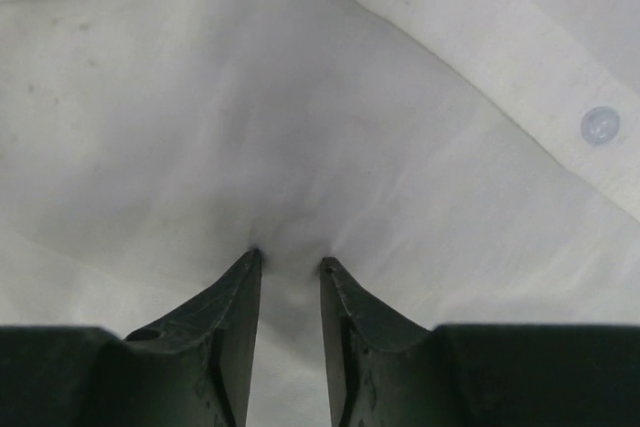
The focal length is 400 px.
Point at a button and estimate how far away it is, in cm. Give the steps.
Position in the image: (600, 127)
Endpoints: (581, 125), (619, 125)
Apparent span = 619 − 581 = 38 px
Real span ≈ 1.3 cm
Distance from the camera = focal length × real span / apparent span = 400 × 1.3 / 38 = 13.7 cm
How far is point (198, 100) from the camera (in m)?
0.128
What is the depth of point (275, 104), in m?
0.129
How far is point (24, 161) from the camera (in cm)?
13.3
